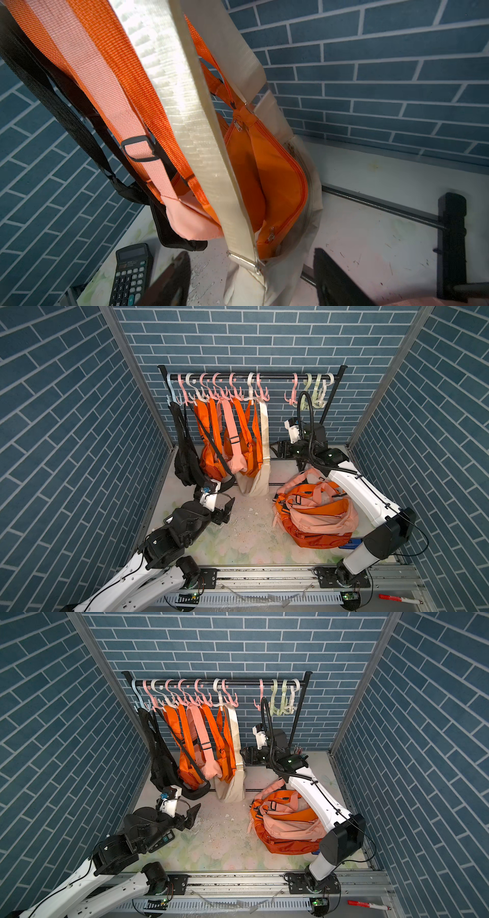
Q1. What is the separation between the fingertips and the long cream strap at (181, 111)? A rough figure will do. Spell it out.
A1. Eight centimetres

